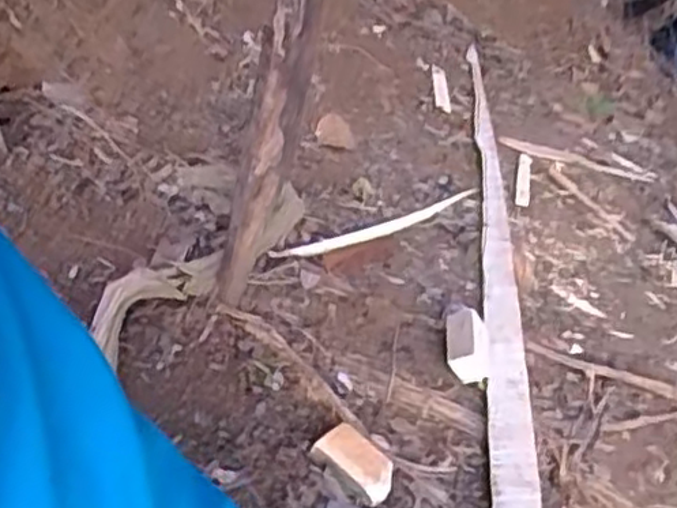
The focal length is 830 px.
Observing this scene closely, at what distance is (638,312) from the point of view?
1.240 m

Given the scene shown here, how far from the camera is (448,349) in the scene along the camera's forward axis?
1026 mm

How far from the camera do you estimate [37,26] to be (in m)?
1.248

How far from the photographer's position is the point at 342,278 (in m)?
1.101

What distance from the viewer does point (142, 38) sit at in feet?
4.733

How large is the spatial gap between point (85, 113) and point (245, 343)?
1.403 feet

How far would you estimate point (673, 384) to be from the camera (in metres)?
1.104

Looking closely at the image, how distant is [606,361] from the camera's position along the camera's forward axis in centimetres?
111.3

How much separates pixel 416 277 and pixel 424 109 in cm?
66.2

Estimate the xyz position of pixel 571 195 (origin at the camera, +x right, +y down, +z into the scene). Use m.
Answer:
(0.444, -0.112, 1.572)

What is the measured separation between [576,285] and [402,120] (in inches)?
21.49

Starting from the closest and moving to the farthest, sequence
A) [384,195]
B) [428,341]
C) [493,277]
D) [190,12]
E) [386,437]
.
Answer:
[386,437] → [428,341] → [493,277] → [384,195] → [190,12]

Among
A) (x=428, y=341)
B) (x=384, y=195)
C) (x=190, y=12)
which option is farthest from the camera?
(x=190, y=12)

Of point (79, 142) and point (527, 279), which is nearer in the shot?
point (79, 142)

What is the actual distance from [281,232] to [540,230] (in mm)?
500

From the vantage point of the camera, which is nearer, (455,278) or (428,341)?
(428,341)

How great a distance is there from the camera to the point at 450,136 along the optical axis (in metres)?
1.667

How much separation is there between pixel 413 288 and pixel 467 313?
0.337 feet

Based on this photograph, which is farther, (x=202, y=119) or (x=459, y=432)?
(x=202, y=119)

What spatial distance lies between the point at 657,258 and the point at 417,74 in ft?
2.253

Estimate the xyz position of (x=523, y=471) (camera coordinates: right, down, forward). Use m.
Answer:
(0.194, 0.228, 0.872)

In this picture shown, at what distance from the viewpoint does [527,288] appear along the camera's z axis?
1.224 m

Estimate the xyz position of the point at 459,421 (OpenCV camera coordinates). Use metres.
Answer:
(0.139, 0.192, 0.958)
